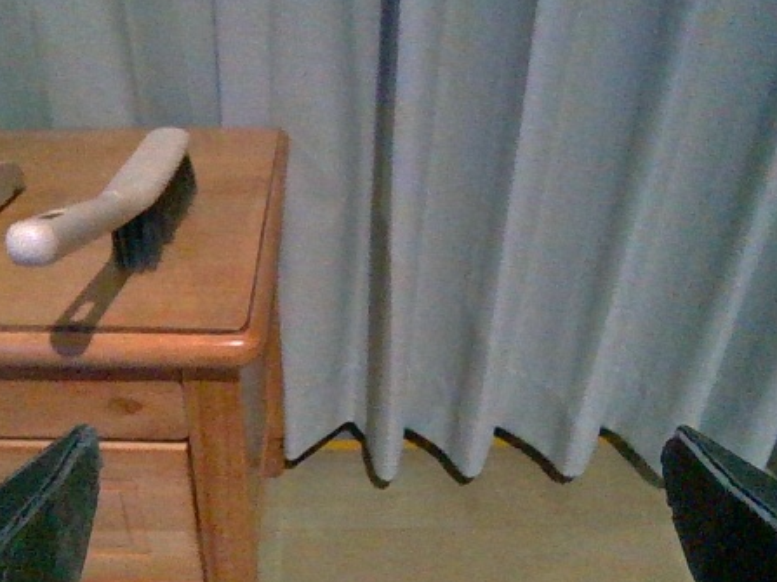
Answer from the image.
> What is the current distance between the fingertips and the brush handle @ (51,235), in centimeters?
Around 26.7 cm, I'd say.
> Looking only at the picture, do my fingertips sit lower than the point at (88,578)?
No.
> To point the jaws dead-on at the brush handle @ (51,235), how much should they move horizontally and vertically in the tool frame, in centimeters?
Move 13.5 cm to the left and 6.8 cm down.
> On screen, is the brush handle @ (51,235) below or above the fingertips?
The brush handle @ (51,235) appears above the fingertips in the camera image.
